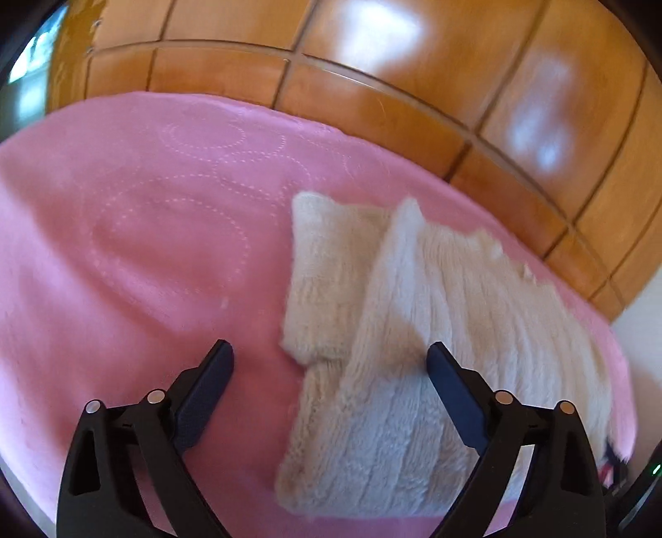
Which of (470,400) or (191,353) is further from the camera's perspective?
(191,353)

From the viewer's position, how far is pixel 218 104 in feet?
1.20

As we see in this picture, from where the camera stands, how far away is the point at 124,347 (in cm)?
8.9

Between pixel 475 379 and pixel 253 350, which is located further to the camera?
pixel 253 350

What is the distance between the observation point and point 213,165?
8.67 inches

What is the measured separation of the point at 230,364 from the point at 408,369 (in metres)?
0.09

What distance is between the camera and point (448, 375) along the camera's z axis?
9.6cm

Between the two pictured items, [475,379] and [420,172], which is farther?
[420,172]

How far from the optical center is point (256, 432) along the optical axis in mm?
93

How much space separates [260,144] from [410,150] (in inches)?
12.82

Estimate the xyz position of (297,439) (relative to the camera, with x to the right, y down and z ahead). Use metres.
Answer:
(-0.015, 0.071, 0.095)

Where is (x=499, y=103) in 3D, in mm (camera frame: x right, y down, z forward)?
(344, -357, 352)

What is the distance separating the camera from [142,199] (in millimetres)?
155

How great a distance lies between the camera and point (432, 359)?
0.382 feet

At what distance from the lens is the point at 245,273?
5.95 inches

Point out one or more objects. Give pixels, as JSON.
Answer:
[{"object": "sweater", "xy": [394, 393]}]

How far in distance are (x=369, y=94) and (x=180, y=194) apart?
0.42m

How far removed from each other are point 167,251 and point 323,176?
7.92 inches
